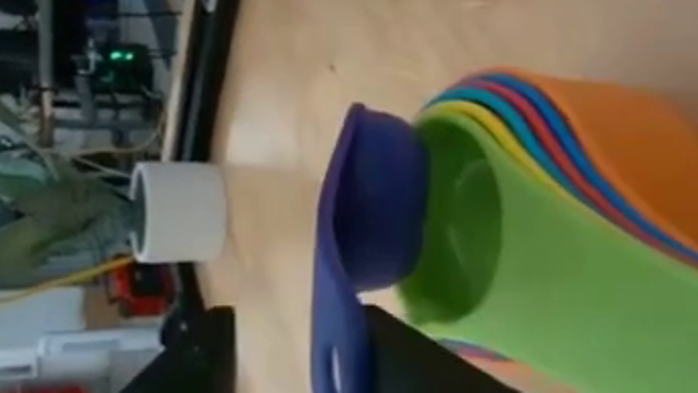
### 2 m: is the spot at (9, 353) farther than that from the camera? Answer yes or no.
Yes.

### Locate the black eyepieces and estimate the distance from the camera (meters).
Black eyepieces not visible.

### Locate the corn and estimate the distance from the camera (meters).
Can't see any corn.

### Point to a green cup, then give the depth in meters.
(473, 245), 0.195 m

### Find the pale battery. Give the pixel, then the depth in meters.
Not in the image.

